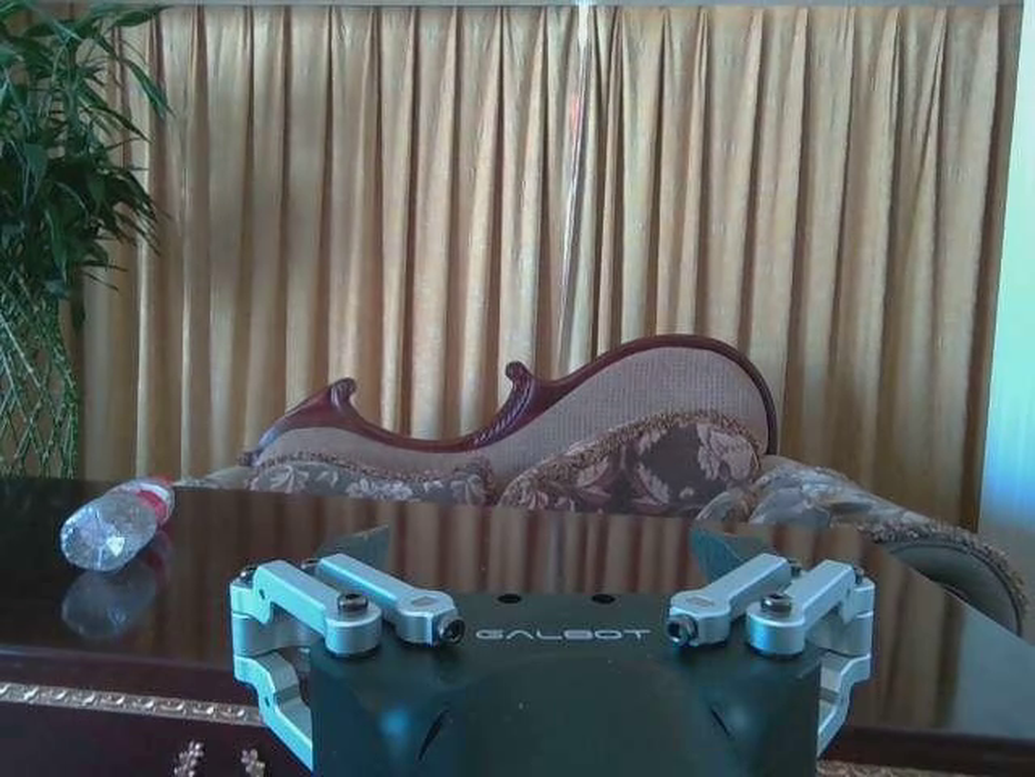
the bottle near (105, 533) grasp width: 6.0 cm
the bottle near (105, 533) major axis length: 12.5 cm
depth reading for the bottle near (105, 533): 54.8 cm
